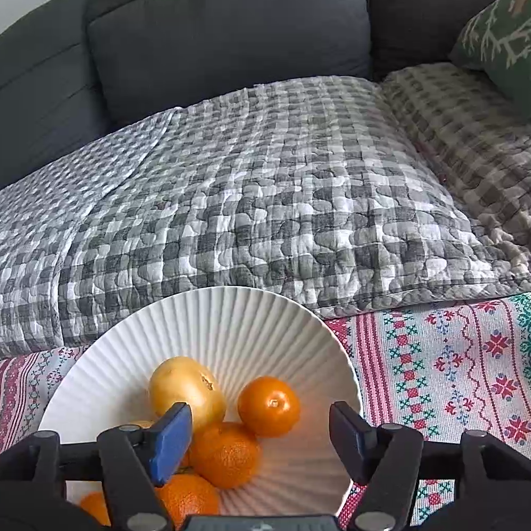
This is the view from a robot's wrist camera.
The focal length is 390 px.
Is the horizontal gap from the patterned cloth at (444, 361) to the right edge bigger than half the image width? no
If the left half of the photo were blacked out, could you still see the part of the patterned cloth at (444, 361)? yes
